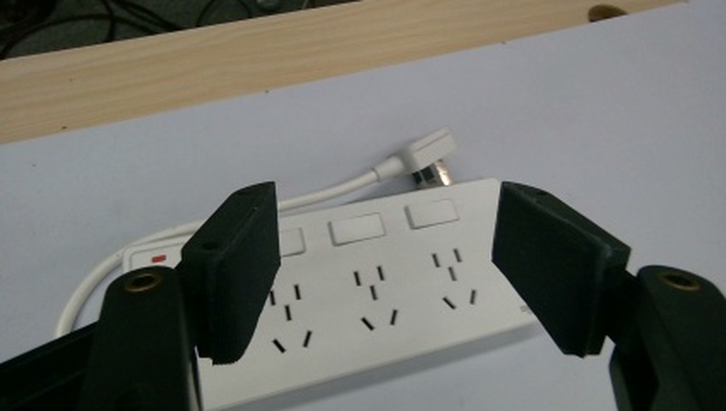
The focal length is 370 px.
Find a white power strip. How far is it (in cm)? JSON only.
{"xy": [391, 290], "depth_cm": 19.2}
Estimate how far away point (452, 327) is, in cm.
18.7
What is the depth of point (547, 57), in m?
0.302
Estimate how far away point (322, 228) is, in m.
0.201
